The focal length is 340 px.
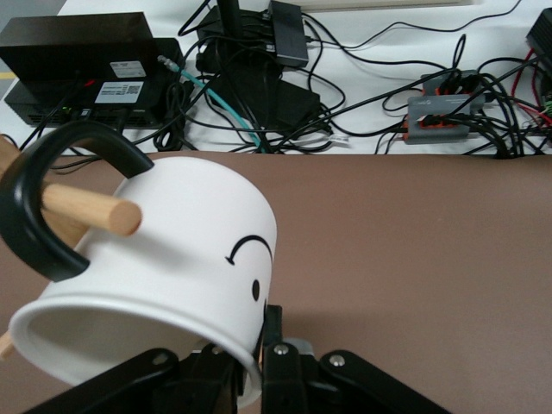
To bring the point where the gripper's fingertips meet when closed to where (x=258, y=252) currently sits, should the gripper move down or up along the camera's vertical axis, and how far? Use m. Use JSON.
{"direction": "up", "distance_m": 0.045}

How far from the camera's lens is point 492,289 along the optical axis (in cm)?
40.2

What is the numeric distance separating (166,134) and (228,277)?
0.49 metres

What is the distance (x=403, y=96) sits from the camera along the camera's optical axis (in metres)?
0.58

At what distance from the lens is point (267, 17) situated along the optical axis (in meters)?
0.66

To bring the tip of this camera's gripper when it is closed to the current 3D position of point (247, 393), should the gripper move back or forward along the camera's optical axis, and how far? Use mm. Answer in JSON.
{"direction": "back", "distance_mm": 30}

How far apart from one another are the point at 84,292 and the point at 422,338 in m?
0.38

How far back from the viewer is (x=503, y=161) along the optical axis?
1.625 ft

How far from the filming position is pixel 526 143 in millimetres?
512

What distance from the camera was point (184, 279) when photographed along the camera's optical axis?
4.32 inches

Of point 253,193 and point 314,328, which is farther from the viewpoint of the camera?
point 314,328

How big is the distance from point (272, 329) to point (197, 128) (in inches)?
19.55

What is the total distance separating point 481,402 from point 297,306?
0.21 metres

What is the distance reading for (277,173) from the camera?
1.664 feet

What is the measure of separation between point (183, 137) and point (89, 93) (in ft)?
0.60

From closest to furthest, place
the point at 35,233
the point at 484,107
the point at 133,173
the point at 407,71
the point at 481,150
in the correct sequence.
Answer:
the point at 35,233, the point at 133,173, the point at 481,150, the point at 484,107, the point at 407,71

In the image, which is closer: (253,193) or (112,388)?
(112,388)

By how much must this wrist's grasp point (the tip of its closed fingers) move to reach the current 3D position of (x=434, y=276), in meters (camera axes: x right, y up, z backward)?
(0.204, -0.020, -0.251)

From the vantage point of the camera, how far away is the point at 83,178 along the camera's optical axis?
0.52 metres

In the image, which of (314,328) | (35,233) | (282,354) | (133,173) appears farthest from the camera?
(314,328)

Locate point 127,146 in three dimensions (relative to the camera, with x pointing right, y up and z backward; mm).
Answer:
(-61, 26, -135)

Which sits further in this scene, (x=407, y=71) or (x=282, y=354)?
(x=407, y=71)

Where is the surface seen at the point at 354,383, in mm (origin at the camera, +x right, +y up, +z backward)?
(22, -52, -99)

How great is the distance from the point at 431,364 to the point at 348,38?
23.87 inches

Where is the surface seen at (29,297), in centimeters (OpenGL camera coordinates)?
(-32.3, -11.2, -42.9)

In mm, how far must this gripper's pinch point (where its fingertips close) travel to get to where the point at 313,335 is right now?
243

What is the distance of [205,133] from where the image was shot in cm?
56.7
